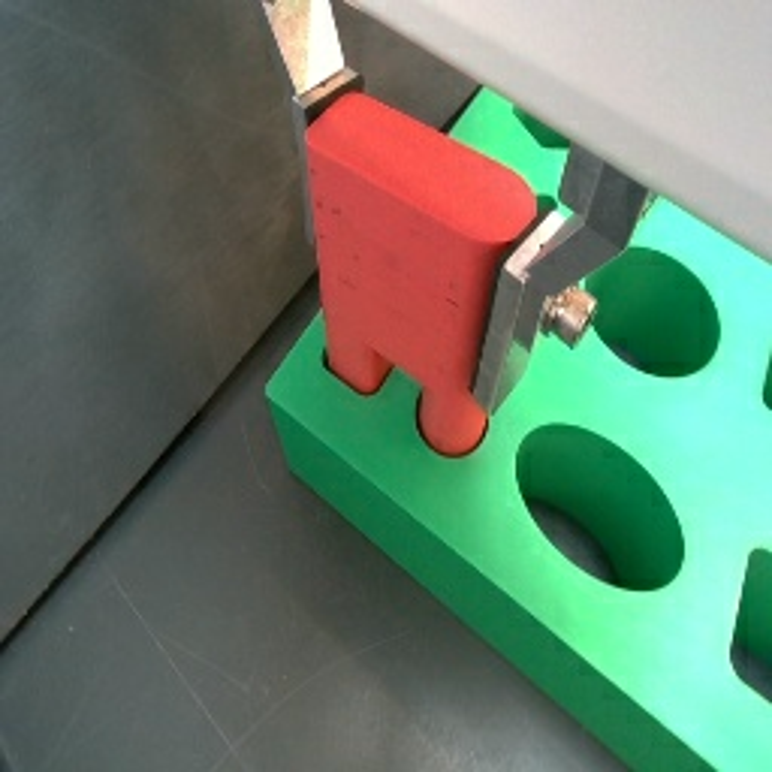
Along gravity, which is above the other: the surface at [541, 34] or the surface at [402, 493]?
surface at [541, 34]

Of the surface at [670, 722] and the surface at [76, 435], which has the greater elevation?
surface at [670, 722]

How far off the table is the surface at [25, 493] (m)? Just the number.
0.028

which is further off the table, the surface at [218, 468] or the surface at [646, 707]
surface at [646, 707]

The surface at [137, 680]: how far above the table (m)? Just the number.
0.000

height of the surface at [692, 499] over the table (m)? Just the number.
0.051

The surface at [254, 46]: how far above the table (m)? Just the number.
0.073

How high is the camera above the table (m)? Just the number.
0.200

